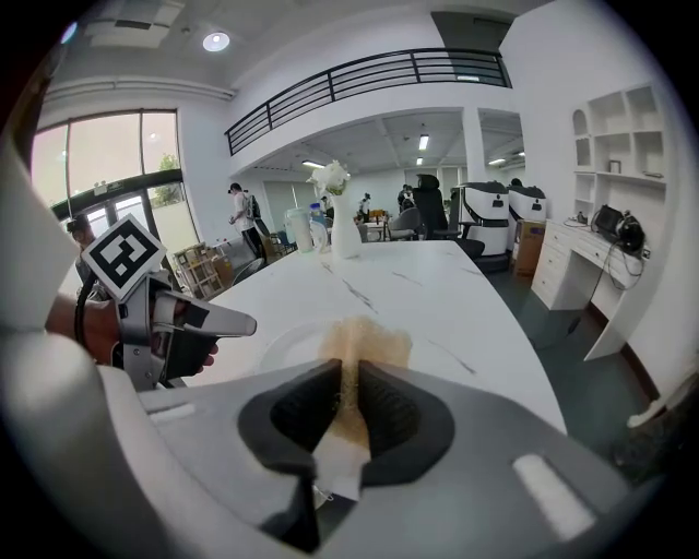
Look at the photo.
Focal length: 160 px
So how much further back is the plate at (280, 343) than the cloth at (366, 339), then? Use a full sentence.
=> Depth-wise, the plate at (280, 343) exceeds the cloth at (366, 339) by 10.6 centimeters.
I'd like the distance from the camera to the point at (211, 293). Use a full sentence.
=> Looking through the camera, the point at (211, 293) is about 244.1 centimeters away.
How far into the scene is the point at (296, 142), counting from the camera? Use a full sentence.
=> The point at (296, 142) is at a depth of 273.1 centimeters.
Work out how far the cloth at (366, 339) is from the plate at (280, 343). Use a full sentence.
=> The segment joining the cloth at (366, 339) and the plate at (280, 343) has a length of 16.4 centimeters.
